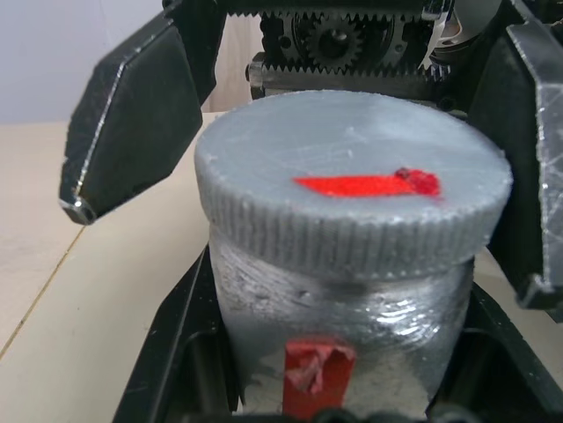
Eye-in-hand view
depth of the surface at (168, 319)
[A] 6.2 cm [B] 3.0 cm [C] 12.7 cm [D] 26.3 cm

A

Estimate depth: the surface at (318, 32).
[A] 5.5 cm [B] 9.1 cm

B

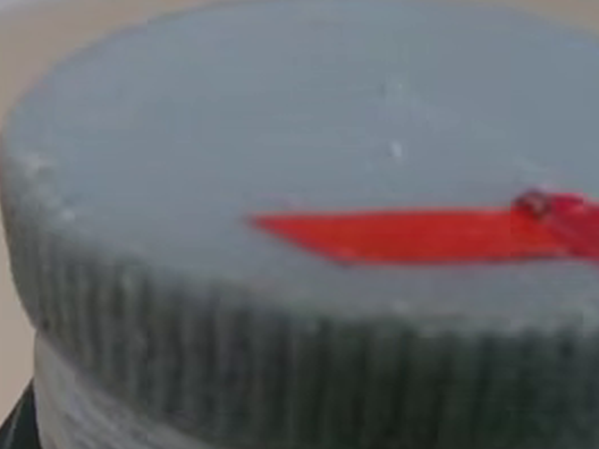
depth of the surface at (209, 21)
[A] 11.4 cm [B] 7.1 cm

B

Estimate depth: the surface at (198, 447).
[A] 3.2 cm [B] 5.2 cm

B

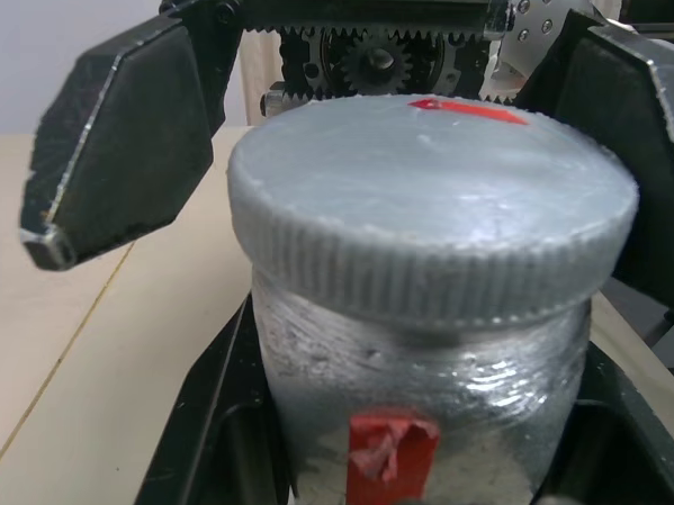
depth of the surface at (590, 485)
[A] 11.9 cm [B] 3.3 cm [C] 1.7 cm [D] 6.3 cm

D

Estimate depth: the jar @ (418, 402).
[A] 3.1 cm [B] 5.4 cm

B

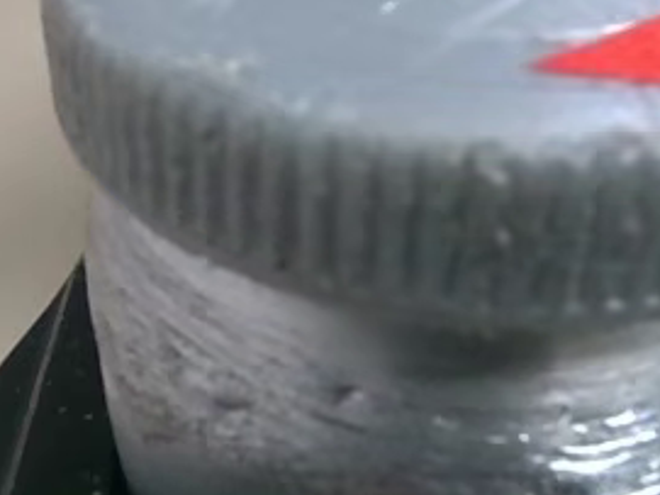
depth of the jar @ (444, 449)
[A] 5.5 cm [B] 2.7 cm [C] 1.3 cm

A

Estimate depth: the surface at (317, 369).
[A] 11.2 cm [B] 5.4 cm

B

